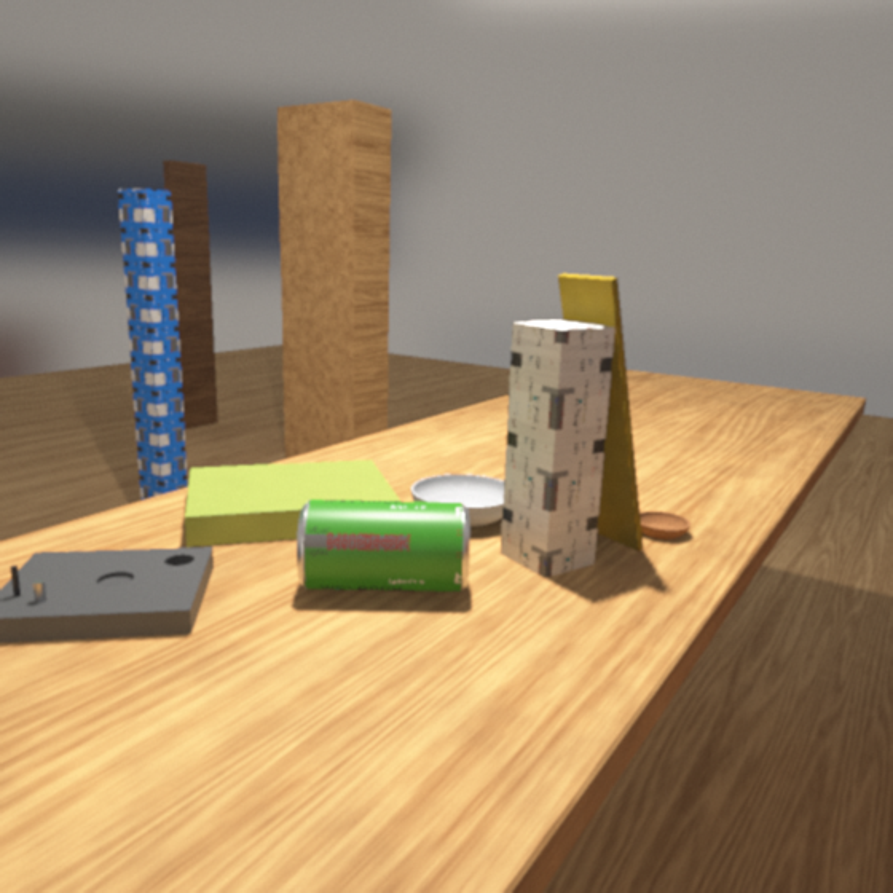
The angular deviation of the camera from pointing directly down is 75 degrees.
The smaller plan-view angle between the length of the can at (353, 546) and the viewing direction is 88 degrees.
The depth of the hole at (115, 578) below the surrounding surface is 4mm.
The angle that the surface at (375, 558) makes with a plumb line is 5 degrees.
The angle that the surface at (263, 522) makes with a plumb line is 0 degrees.
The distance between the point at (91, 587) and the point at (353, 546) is 179mm.
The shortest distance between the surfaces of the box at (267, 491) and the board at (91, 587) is 42mm.
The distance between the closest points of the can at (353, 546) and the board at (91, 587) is 67mm.
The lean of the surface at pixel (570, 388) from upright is 0 degrees.
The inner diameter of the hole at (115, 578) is 25mm.
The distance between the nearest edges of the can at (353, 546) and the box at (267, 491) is 61mm.
